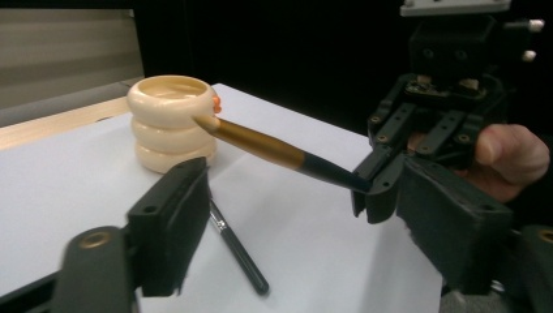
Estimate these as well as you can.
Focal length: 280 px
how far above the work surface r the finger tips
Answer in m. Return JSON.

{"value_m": 0.162}

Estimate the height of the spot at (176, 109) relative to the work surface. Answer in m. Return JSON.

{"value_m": 0.091}

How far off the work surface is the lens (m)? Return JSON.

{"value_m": 0.229}

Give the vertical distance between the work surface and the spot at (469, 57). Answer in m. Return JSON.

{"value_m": 0.203}

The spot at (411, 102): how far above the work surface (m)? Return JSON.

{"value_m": 0.166}

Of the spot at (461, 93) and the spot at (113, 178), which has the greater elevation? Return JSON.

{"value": "spot at (461, 93)"}

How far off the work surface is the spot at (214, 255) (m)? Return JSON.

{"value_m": 0.000}

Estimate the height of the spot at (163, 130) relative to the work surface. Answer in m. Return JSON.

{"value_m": 0.063}

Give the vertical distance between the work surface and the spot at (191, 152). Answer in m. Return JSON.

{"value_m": 0.032}

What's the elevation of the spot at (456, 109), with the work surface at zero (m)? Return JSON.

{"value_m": 0.173}

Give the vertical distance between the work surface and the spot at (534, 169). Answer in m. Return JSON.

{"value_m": 0.139}

